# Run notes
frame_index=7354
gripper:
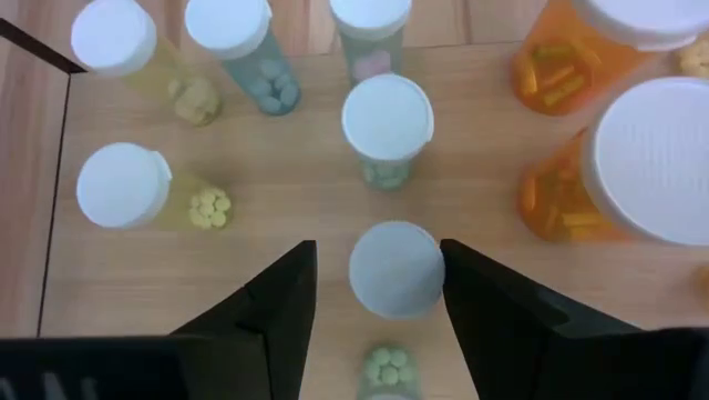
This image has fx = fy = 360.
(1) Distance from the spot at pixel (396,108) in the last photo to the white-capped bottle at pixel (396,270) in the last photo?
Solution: I get 0.046 m.
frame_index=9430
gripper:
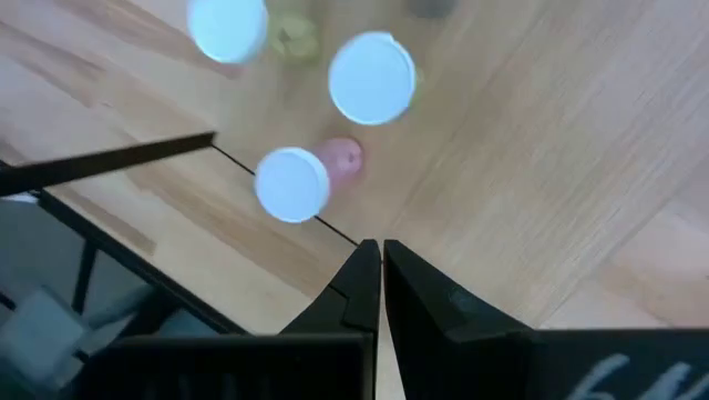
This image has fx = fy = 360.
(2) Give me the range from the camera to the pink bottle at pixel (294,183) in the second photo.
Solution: It's 0.126 m away.
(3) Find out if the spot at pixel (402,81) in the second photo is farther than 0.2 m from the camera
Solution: Nope.
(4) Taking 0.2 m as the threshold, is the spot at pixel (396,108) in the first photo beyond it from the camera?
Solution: Nope.
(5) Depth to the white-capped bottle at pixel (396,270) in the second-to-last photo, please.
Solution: Approximately 0.097 m.
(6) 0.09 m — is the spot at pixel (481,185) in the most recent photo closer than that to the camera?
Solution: Nope.
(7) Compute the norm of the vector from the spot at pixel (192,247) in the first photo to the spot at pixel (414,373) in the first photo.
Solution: About 0.113 m apart.
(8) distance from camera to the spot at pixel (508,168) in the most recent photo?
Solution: The camera is 0.162 m from the spot at pixel (508,168) in the most recent photo.
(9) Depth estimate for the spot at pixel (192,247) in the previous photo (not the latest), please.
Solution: The spot at pixel (192,247) in the previous photo (not the latest) sits about 0.167 m away.
